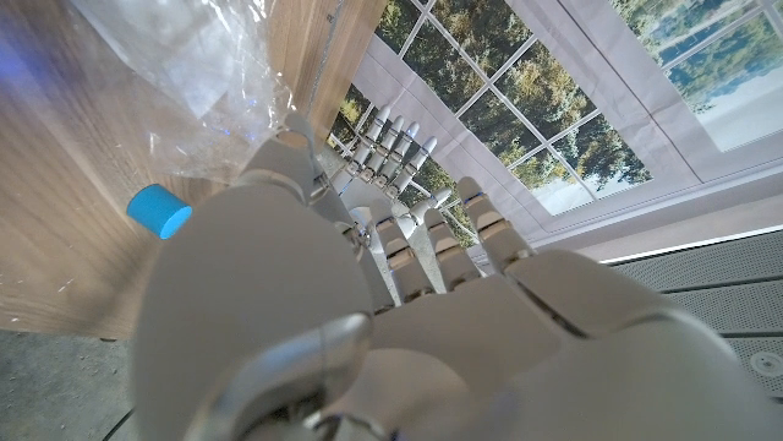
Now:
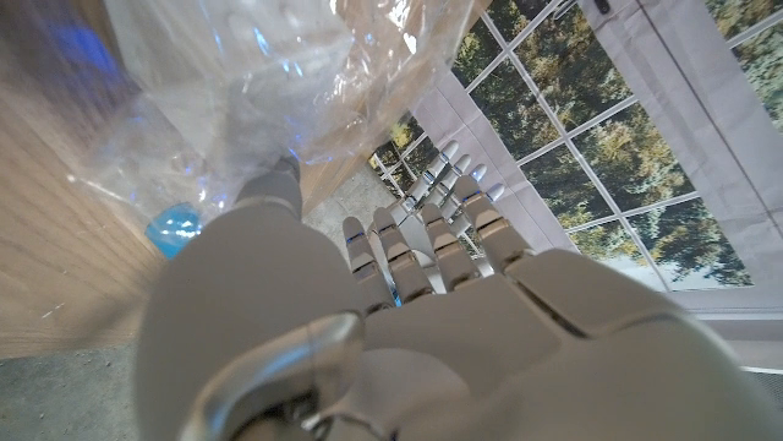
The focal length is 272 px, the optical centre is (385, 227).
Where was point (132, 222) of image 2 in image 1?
[115, 201]
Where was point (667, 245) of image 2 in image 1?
[586, 161]
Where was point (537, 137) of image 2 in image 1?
[467, 88]
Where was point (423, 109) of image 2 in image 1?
[366, 81]
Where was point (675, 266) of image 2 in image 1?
[596, 177]
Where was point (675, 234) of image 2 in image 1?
[591, 149]
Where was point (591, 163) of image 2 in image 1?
[514, 102]
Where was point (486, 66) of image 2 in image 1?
[411, 30]
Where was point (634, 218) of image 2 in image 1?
[557, 143]
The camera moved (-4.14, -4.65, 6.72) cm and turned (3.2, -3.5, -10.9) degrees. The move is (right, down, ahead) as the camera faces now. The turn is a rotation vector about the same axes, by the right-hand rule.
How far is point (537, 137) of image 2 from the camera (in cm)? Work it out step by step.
Same point in image 1: (467, 88)
Lens distortion: small, but non-square pixels can throw off triangulation
Depth by eye ~ 58.5 cm
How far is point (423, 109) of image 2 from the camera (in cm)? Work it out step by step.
Same point in image 1: (366, 81)
Lens distortion: small, but non-square pixels can throw off triangulation
Depth by eye ~ 71.7 cm
